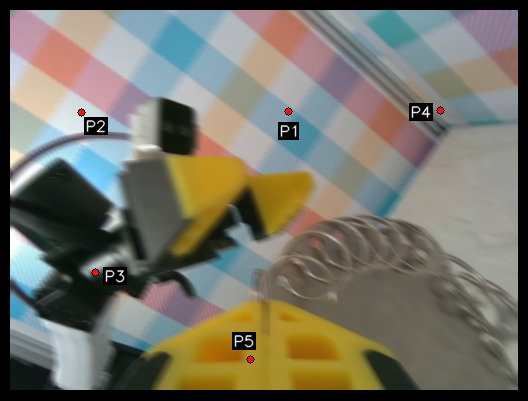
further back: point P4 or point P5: point P4
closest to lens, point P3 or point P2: point P3
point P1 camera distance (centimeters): 76.1
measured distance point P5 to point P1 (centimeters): 74.8
